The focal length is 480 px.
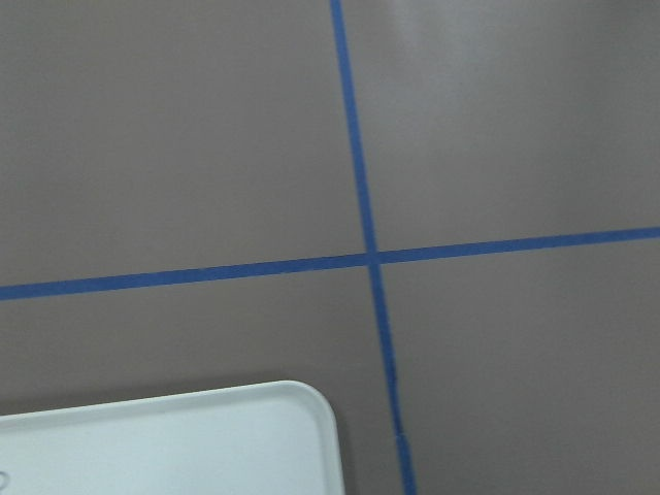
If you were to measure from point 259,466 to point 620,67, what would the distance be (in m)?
0.503

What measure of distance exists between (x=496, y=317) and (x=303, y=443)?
18.8cm

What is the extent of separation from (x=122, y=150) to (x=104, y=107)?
37 mm

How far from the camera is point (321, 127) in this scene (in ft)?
1.319

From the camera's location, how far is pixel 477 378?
0.388 meters

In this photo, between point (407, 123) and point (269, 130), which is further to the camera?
point (407, 123)

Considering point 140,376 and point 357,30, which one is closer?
point 140,376

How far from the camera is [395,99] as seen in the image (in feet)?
1.383

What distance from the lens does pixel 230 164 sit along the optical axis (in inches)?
14.96

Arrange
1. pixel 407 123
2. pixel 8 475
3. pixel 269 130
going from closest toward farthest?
1. pixel 8 475
2. pixel 269 130
3. pixel 407 123

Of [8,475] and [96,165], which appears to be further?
[96,165]

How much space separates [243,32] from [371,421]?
33.3cm

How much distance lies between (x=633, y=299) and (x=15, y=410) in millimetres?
501

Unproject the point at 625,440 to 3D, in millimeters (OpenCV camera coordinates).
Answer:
(249, 161, 403)

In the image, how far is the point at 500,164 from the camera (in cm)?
43.1

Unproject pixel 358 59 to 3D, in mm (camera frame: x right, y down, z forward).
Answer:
(24, -168, 422)

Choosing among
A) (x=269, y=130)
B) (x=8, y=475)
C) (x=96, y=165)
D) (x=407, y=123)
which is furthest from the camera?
(x=407, y=123)

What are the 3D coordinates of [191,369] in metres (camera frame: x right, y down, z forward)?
(-0.100, 0.086, 0.345)

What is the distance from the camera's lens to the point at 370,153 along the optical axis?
16.01 inches

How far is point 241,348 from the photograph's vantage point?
1.166 ft

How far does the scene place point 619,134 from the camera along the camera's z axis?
1.528ft

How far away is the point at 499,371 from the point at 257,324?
0.201 m

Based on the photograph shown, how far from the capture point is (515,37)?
0.462 metres
